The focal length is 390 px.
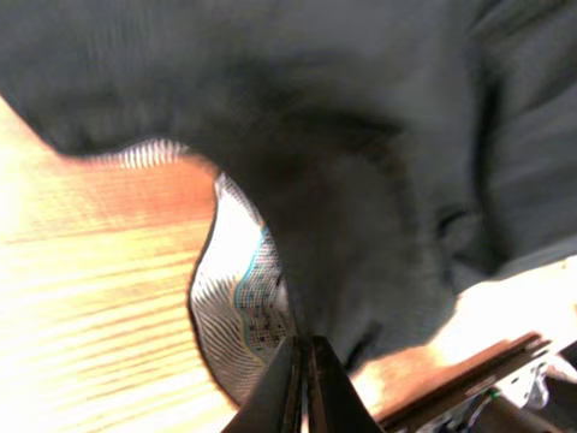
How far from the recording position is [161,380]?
22.9 cm

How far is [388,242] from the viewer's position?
0.931ft

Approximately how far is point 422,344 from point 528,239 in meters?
0.128

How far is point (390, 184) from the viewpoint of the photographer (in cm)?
27.3

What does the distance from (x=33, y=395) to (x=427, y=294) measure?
0.271 meters

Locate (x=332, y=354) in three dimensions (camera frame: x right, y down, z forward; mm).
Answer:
(9, 29, 81)

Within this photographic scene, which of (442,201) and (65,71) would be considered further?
(442,201)

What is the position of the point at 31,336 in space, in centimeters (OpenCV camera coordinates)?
(-12.1, 5.6, 18.8)

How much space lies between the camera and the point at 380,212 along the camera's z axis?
0.902 ft

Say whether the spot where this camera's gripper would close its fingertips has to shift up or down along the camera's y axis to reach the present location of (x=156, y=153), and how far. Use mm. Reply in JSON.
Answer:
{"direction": "up", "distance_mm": 64}

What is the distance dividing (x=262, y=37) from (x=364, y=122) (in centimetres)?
8.7

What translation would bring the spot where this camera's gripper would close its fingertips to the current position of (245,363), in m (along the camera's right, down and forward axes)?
(-0.031, 0.061, 0.158)

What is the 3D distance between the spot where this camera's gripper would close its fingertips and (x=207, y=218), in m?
0.130

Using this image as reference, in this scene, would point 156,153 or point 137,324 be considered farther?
point 137,324

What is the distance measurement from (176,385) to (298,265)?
103mm

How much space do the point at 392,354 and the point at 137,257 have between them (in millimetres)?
232

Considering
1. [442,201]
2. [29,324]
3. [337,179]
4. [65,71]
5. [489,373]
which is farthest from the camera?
[489,373]

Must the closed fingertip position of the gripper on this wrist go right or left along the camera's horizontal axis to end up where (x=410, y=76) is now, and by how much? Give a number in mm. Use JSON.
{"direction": "right", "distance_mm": 74}

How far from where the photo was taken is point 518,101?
0.907ft

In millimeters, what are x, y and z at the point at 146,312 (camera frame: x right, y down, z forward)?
(-76, 51, 212)

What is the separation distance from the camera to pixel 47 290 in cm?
18.5

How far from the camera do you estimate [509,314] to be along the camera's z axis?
0.412m

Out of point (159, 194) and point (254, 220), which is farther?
point (254, 220)

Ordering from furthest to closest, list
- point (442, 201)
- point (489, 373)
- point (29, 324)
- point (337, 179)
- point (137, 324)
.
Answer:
1. point (489, 373)
2. point (442, 201)
3. point (337, 179)
4. point (137, 324)
5. point (29, 324)

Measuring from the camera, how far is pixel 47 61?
0.522 feet

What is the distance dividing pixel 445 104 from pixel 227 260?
0.184 m

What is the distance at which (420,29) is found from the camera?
23.5cm
